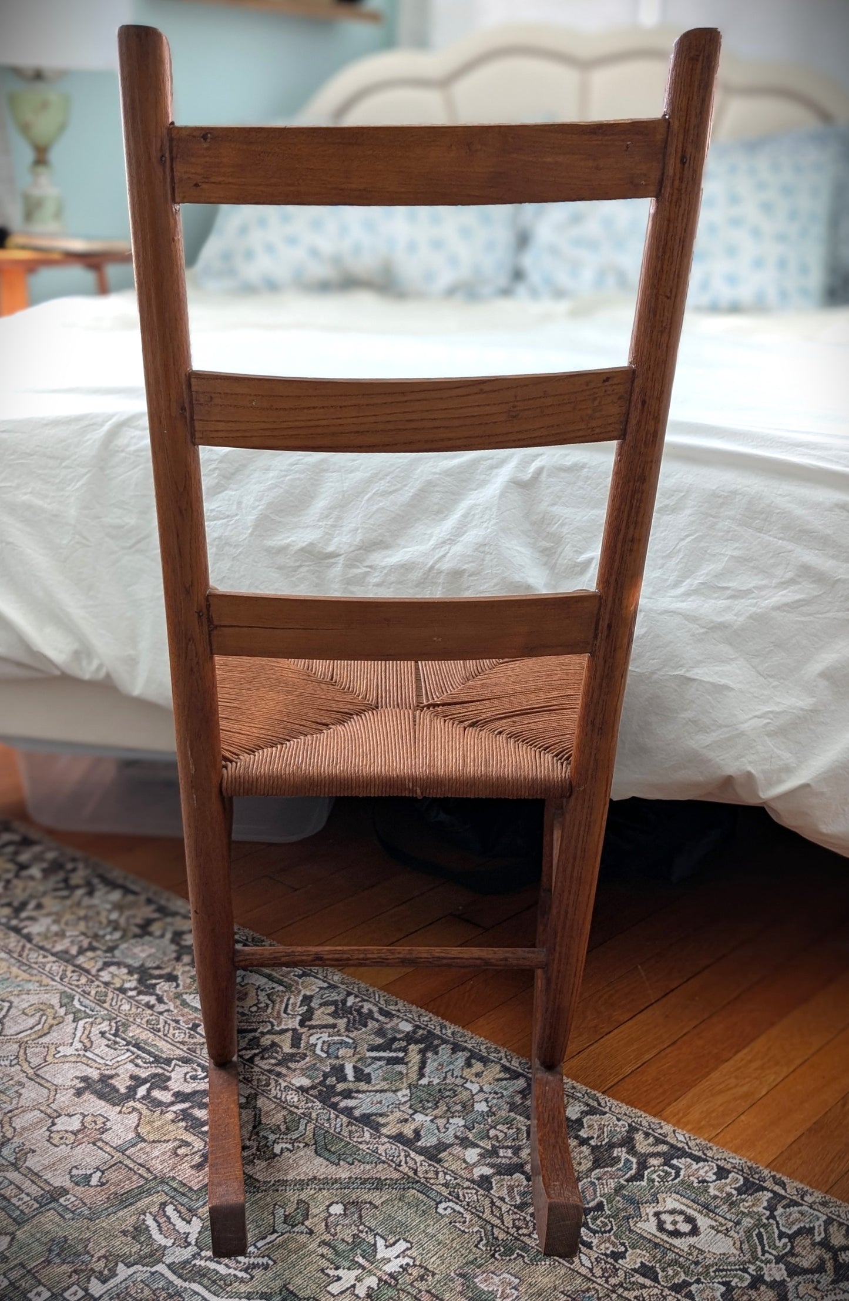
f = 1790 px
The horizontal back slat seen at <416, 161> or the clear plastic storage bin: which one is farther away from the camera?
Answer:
The clear plastic storage bin.
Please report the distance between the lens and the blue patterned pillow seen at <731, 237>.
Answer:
11.0 feet.
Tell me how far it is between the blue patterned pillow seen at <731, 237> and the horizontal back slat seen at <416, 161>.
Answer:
6.6 feet.
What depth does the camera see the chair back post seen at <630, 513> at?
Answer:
5.3 feet.
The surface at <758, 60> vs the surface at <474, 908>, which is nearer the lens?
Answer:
The surface at <474, 908>.
